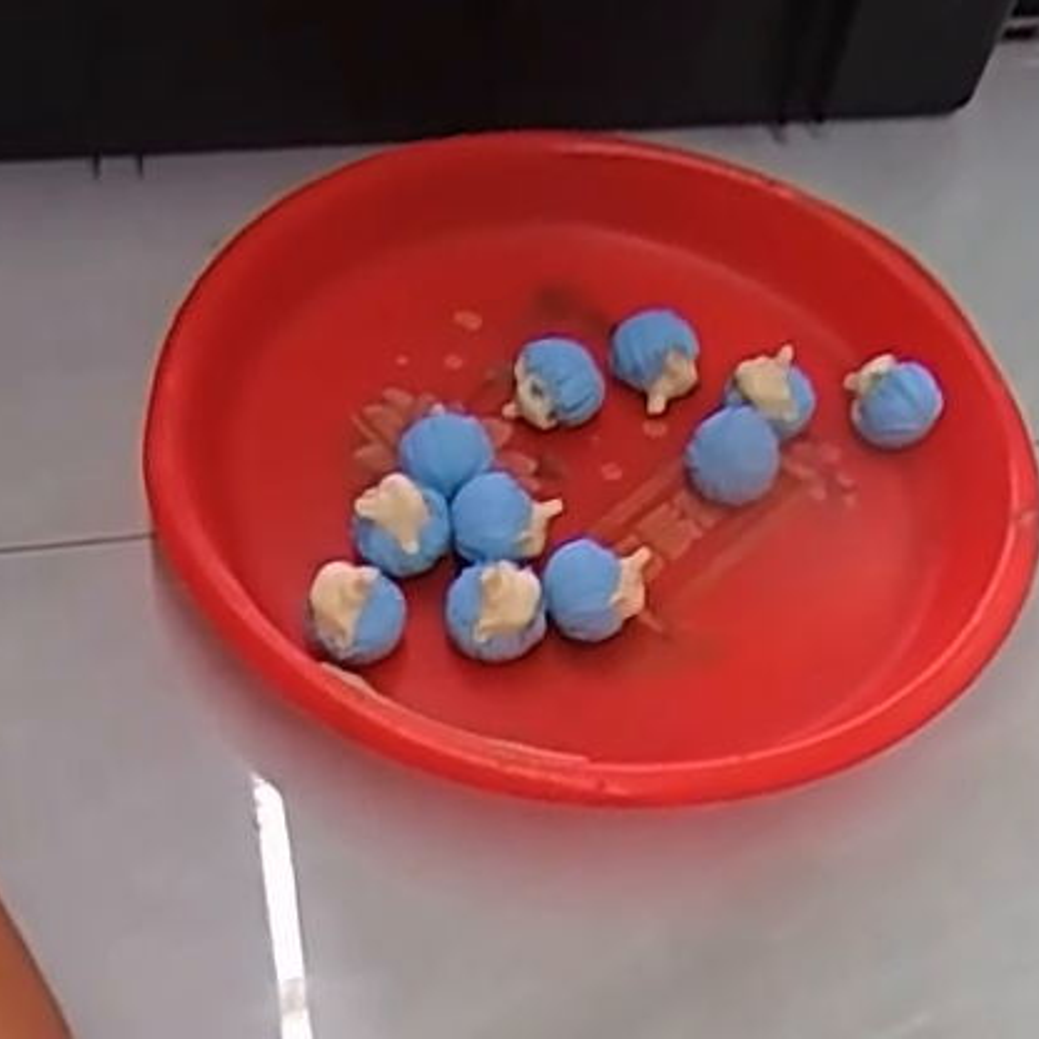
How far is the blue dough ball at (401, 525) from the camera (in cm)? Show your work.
Opposite edges: (401, 472), (401, 580)
Actual size ≈ 3.1 cm
Size in pixels = 580 - 472 = 108 px
Focal length ≈ 1500 px
Depth = focal length × actual size / size in pixels = 1500 × 3.1 / 108 = 43.1 cm
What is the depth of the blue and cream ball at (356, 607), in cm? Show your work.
Opposite edges: (354, 563), (354, 667)
Actual size ≈ 2.8 cm
Size in pixels = 667 - 563 = 104 px
Depth = focal length × actual size / size in pixels = 1500 × 2.8 / 104 = 40.4 cm
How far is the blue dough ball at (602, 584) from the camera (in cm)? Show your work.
Opposite edges: (543, 590), (647, 590)
Actual size ≈ 2.9 cm
Size in pixels = 647 - 543 = 104 px
Depth = focal length × actual size / size in pixels = 1500 × 2.9 / 104 = 41.8 cm
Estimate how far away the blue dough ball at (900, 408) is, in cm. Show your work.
Opposite edges: (850, 402), (944, 402)
Actual size ≈ 3.0 cm
Size in pixels = 944 - 850 = 94 px
Depth = focal length × actual size / size in pixels = 1500 × 3.0 / 94 = 47.9 cm
